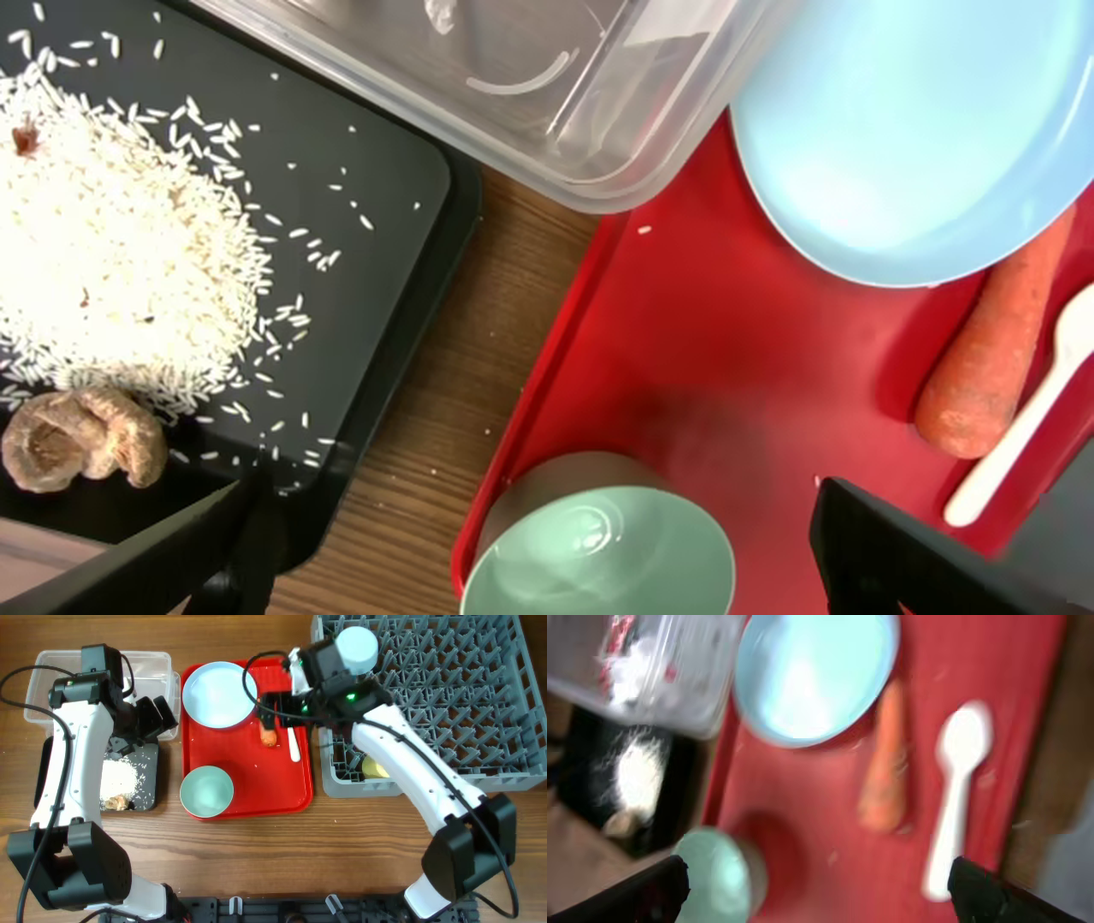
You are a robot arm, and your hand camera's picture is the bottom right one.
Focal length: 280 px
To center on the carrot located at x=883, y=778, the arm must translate right.
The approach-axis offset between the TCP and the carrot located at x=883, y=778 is 14.3 centimetres.
